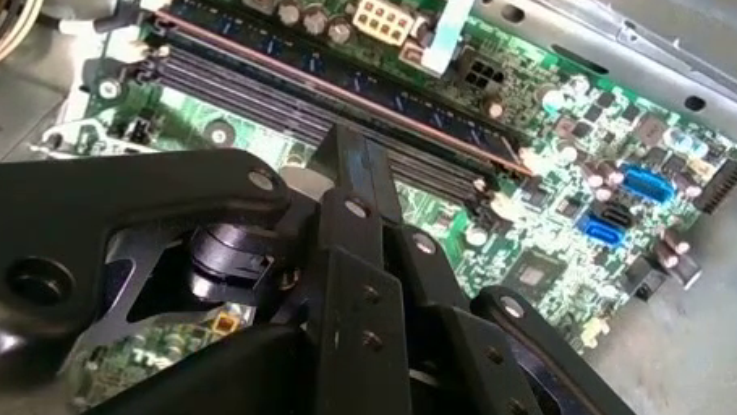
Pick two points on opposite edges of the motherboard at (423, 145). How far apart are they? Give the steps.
Actual span ~ 23.8 cm
Opposite edges: (137, 23), (695, 261)
Apparent span = sqrt((695 - 137)**2 + (261 - 23)**2) = 607 px
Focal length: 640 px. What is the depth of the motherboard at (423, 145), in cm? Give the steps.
Depth = focal length * actual span / apparent span = 640 * 23.8 / 607 = 25.1 cm
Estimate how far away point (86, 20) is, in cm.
22.6
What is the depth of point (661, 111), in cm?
24.4
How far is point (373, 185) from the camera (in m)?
0.143
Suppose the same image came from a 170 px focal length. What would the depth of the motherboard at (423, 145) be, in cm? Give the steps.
Depth = focal length * actual span / apparent span = 170 * 23.8 / 607 = 6.7 cm
